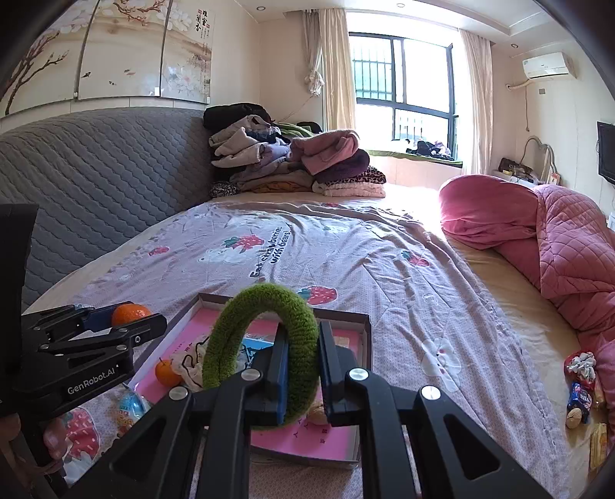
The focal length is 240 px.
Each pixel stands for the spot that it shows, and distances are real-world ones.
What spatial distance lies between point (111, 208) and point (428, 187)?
296.5cm

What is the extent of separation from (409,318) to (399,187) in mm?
1257

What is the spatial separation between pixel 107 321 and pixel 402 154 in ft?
9.64

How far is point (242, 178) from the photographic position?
1.25m

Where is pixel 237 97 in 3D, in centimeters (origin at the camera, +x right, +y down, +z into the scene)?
(-66.4, -169.2, 180.8)

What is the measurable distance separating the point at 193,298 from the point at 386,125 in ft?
11.04

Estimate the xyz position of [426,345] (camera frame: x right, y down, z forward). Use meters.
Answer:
(0.183, 0.117, 0.311)

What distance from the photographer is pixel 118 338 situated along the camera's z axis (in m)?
0.11

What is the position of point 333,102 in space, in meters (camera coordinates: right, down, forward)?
(0.306, -1.772, 2.053)

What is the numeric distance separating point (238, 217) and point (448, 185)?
760 mm

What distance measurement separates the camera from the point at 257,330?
36.0cm

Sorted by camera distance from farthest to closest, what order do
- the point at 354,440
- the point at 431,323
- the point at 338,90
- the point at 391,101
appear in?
the point at 391,101 > the point at 338,90 > the point at 431,323 > the point at 354,440

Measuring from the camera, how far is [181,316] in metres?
0.35

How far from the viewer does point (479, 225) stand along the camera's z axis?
0.58 meters

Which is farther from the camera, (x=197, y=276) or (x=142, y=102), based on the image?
(x=142, y=102)

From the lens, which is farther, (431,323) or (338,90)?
(338,90)

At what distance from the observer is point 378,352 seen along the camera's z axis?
317 millimetres

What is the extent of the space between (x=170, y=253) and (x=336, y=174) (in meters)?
0.86

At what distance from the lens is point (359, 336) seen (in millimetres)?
341

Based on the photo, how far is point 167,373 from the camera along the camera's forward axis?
245 millimetres

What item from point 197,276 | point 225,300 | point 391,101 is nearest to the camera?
point 225,300

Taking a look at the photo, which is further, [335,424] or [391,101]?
[391,101]

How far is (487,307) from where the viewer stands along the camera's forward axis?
366 millimetres
